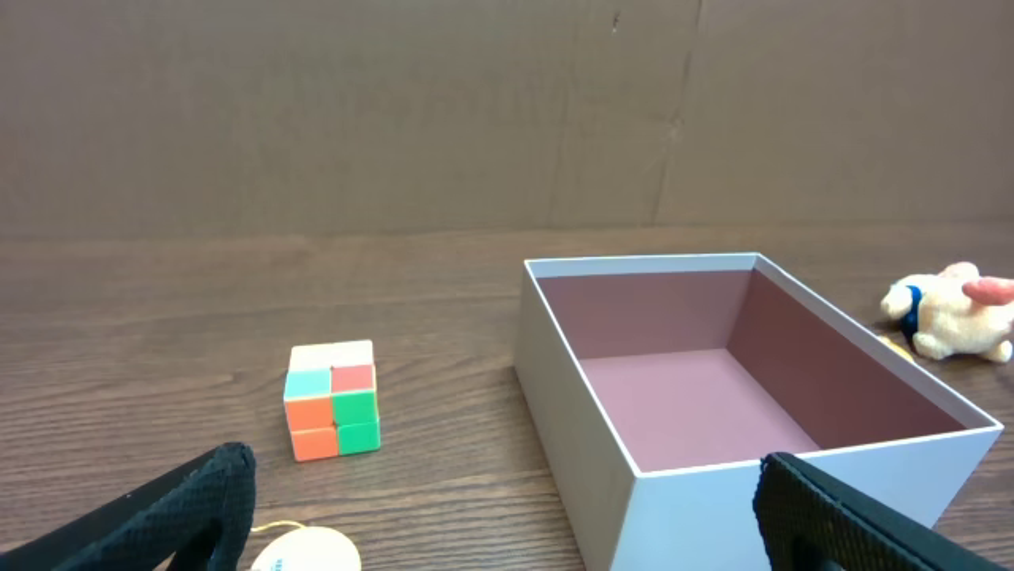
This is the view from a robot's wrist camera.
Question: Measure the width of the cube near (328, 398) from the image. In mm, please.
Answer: 49 mm

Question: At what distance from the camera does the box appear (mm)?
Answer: 416 mm

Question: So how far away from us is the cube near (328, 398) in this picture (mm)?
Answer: 284 mm

